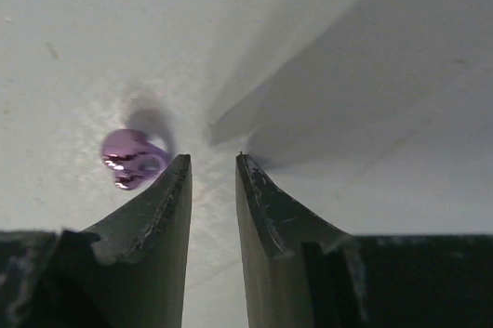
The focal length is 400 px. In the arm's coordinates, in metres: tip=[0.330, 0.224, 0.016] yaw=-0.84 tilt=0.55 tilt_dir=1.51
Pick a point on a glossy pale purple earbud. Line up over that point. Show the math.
Glossy pale purple earbud: pixel (137, 160)
Where the gripper would land: (219, 154)
Error right in the image ≈ -0.036 m
Error up in the image ≈ -0.010 m
Image right, in the arm's axes = (cos(yaw), sin(yaw)) = (cos(-0.84), sin(-0.84)) = (0.667, -0.745)
Image up, in the arm's axes = (-sin(yaw), cos(yaw)) = (0.745, 0.667)
Move = error right · image right + error up · image up = -0.036 · (0.667, -0.745) + (-0.010) · (0.745, 0.667) = (-0.031, 0.020) m
Target = tip + move = (0.330, 0.224) + (-0.031, 0.020) = (0.299, 0.244) m
Length of the move = √((-0.031)² + 0.020²) = 0.037 m
Lined up to begin with (within 0.02 m)? 0.037 ≥ 0.02, so no
